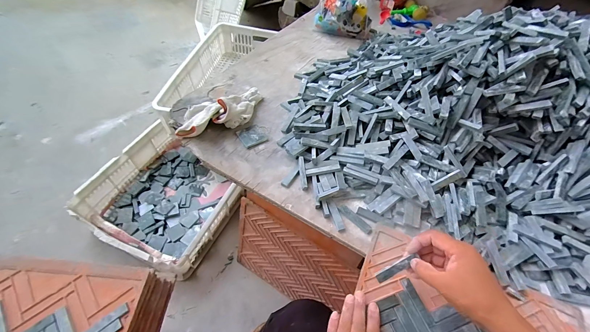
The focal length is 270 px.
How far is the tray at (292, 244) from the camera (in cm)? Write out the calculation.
Endpoints: (238, 225), (353, 292)
True span: about 33.2 cm
Span in pixels = sqrt((353 - 238)^2 + (292 - 225)^2) = 133 px
Depth = focal length * true span / span in pixels = 270 * 33.2 / 133 = 67.4 cm
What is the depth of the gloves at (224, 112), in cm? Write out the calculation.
Endpoints: (178, 127), (257, 104)
True span: about 16.1 cm
Span in pixels = sqrt((257 - 178)^2 + (127 - 104)^2) = 82 px
Depth = focal length * true span / span in pixels = 270 * 16.1 / 82 = 53.0 cm
